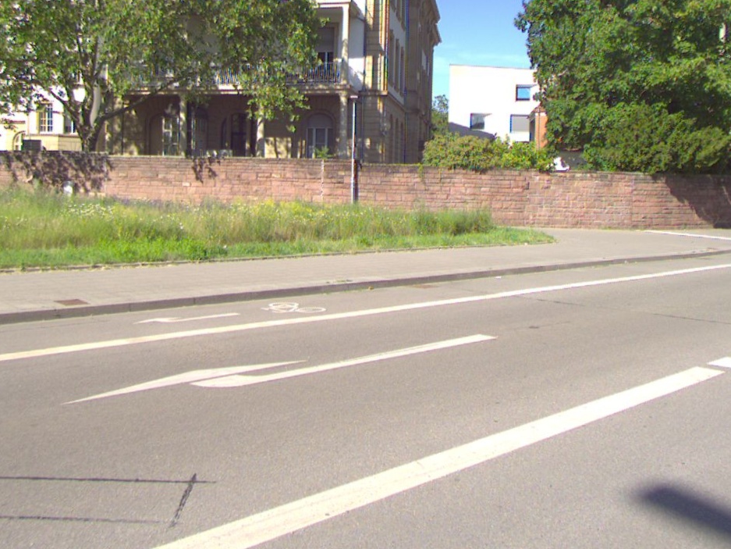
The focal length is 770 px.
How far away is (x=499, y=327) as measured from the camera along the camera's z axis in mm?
9173

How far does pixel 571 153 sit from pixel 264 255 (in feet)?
190

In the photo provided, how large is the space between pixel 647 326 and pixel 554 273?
6.27 m

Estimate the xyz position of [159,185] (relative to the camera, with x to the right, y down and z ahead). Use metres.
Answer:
(-8.41, -3.47, 30.69)

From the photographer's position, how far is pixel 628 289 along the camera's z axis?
44.1 feet

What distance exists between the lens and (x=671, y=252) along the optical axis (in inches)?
840

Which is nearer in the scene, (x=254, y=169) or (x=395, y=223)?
(x=395, y=223)

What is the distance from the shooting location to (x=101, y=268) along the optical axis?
483 inches

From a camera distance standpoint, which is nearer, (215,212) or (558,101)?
(215,212)

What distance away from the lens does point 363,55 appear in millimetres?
41727

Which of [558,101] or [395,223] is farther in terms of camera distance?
[558,101]

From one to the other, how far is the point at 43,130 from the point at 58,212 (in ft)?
181

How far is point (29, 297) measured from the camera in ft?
30.8

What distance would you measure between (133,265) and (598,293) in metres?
7.53

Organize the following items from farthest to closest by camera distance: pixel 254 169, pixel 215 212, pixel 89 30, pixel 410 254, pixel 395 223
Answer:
pixel 254 169
pixel 89 30
pixel 395 223
pixel 215 212
pixel 410 254

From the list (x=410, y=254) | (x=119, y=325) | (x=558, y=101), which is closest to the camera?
(x=119, y=325)

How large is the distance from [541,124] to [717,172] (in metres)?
34.3

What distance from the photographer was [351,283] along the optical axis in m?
12.7

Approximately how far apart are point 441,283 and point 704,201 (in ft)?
84.5

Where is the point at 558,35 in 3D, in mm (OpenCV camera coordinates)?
(9833, -11847, 40234)

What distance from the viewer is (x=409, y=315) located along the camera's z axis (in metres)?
10.0

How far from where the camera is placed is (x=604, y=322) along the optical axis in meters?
9.92

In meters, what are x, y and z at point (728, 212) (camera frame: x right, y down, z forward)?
(16.12, -2.77, 36.77)
